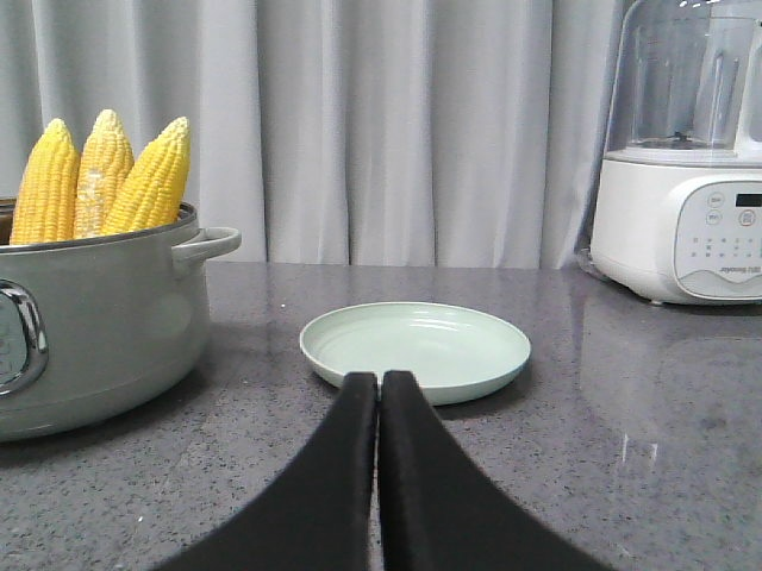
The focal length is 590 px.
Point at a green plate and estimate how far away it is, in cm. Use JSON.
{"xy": [417, 339], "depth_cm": 56.0}
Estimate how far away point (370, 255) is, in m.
0.892
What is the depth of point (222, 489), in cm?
34.9
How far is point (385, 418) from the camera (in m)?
0.097
